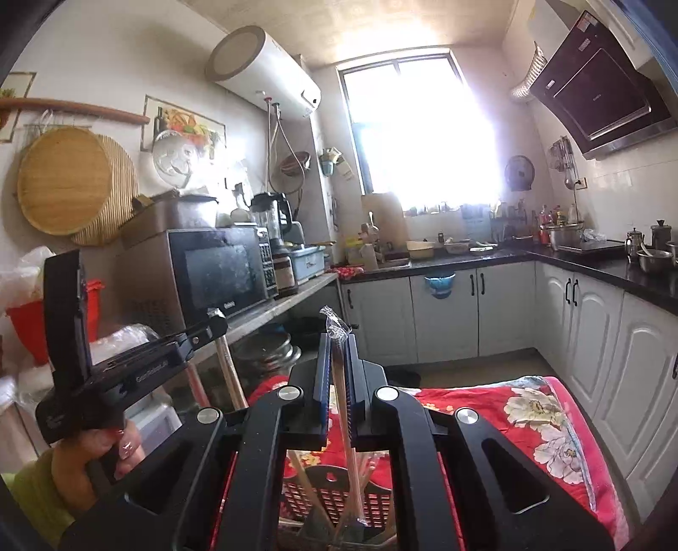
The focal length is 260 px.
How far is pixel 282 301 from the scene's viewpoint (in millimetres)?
955

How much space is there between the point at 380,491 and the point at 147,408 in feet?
1.67

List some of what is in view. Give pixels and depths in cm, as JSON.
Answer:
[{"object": "red floral cloth", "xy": [509, 407], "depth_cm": 39.9}, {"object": "slotted basket", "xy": [335, 488], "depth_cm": 23.0}]

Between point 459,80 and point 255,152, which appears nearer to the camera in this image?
point 255,152

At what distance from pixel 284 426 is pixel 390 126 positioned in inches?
94.11

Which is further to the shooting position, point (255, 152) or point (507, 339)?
point (255, 152)

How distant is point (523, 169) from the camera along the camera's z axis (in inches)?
60.81

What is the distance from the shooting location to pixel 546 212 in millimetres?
1338

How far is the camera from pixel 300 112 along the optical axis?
1.61 meters

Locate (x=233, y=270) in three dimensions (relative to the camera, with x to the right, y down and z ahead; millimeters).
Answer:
(-314, -25, 746)

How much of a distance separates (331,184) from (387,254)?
0.73 metres

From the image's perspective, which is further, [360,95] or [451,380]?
[360,95]

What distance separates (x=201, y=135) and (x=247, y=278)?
862mm

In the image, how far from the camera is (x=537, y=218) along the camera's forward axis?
1.54 m

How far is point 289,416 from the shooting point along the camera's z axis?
73mm

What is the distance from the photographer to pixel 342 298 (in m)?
1.60

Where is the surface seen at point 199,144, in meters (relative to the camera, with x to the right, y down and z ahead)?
(-0.684, -0.669, 1.042)

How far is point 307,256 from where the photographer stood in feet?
4.46
